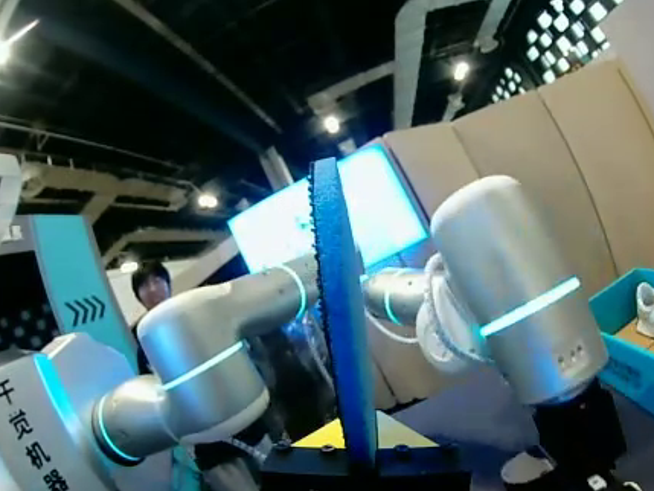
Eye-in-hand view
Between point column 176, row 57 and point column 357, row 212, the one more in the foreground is point column 357, row 212.
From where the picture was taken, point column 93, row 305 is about 200 cm away.
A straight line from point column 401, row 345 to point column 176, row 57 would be 379 cm long.
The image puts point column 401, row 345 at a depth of 206 cm.
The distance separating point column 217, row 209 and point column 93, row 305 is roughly 283 cm.
